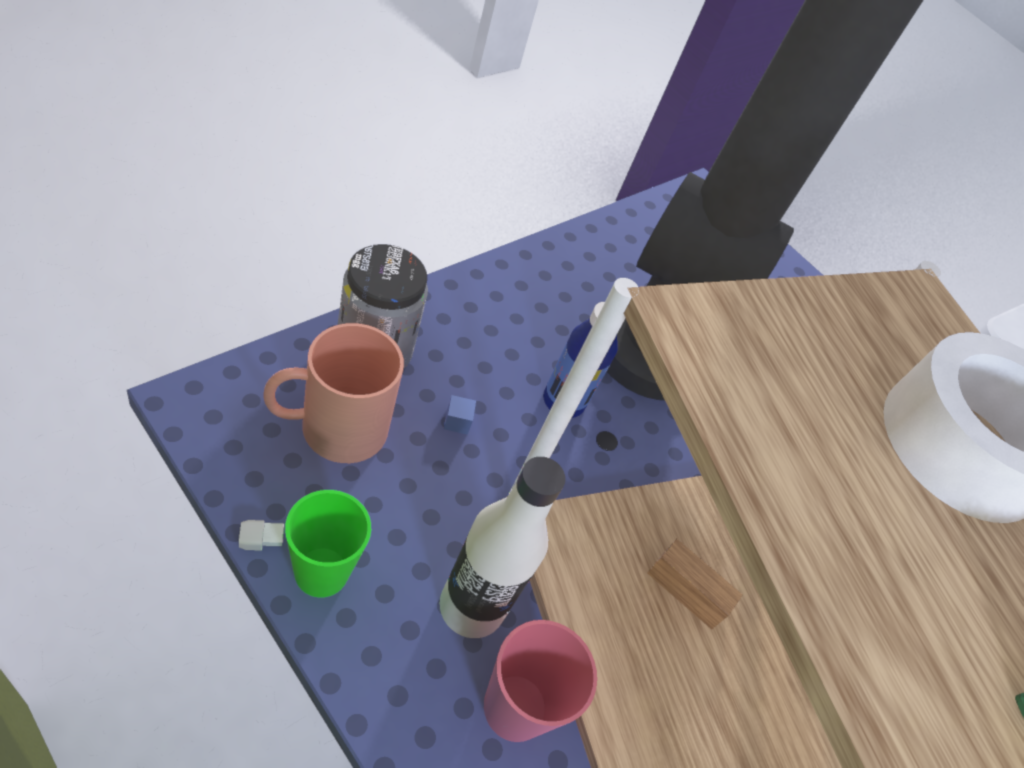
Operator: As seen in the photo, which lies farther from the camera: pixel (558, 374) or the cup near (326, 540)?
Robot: pixel (558, 374)
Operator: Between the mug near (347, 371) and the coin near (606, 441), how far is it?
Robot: 0.283 m
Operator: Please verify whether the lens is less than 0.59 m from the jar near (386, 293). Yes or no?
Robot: no
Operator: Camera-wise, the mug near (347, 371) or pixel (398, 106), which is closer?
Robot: the mug near (347, 371)
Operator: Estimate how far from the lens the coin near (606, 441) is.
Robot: 0.868 m
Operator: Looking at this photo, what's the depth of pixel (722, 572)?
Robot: 0.789 m
